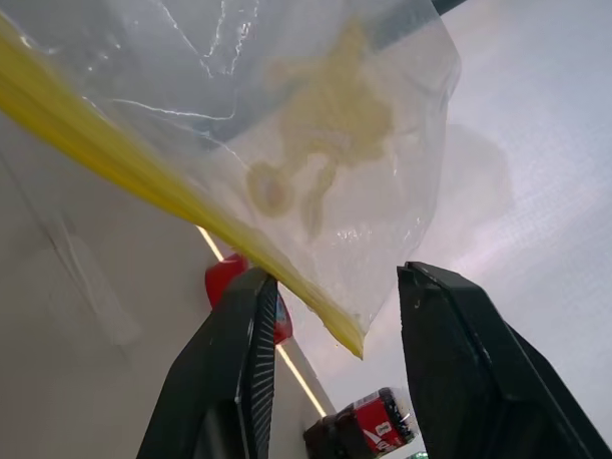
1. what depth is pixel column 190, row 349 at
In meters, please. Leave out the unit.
0.067
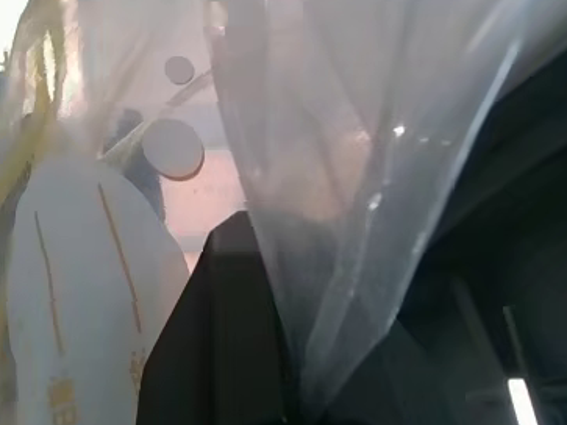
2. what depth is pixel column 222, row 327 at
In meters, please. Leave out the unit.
0.066
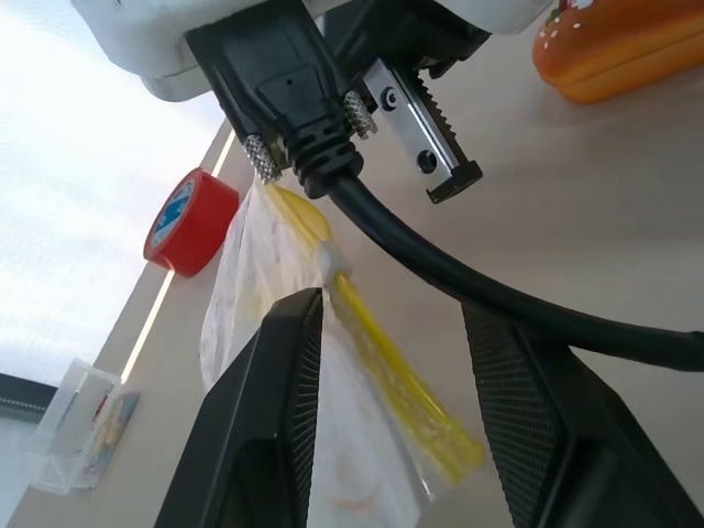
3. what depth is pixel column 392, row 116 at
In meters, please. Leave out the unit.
0.147
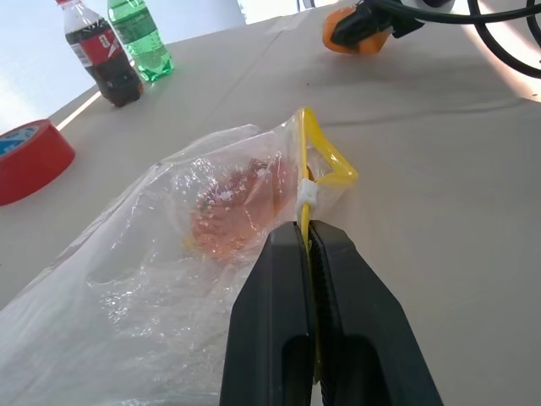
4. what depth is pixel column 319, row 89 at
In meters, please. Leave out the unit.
0.329
